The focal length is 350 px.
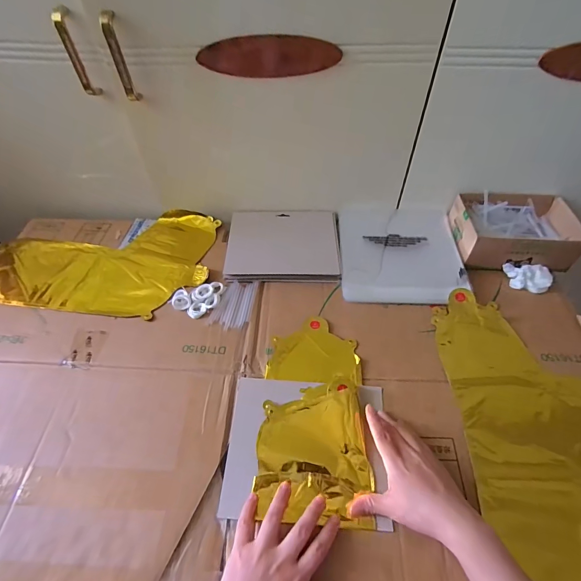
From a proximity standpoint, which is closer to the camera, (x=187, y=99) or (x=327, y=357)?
(x=327, y=357)

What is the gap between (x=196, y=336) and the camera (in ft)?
1.694

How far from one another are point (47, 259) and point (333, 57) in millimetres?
579

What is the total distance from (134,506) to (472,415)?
0.420 m

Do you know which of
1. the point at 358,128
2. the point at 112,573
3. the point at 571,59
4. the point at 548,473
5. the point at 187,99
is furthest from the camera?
the point at 358,128

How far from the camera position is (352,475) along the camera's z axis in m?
0.393

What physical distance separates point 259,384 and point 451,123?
54.7cm

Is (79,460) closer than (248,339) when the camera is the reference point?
Yes

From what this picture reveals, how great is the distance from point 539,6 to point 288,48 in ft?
1.324

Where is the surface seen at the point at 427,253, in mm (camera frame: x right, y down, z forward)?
(241, -64, 608)

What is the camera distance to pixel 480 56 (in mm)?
558

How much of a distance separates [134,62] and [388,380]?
1.883 feet

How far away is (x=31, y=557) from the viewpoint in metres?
0.351

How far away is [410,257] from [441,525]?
1.321 feet

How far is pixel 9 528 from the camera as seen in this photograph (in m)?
0.371

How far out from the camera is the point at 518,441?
41.7 cm

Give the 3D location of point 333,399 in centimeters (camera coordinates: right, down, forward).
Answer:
(5.6, 14.0, 43.2)

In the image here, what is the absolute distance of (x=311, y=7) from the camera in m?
0.669

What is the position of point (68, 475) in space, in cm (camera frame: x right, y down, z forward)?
(-25.7, 21.6, 39.7)

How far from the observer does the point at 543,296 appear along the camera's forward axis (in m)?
0.554

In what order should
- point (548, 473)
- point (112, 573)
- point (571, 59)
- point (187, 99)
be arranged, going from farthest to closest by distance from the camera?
point (187, 99)
point (571, 59)
point (548, 473)
point (112, 573)

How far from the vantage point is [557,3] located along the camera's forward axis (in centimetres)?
52.8

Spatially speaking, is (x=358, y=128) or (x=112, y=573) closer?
(x=112, y=573)
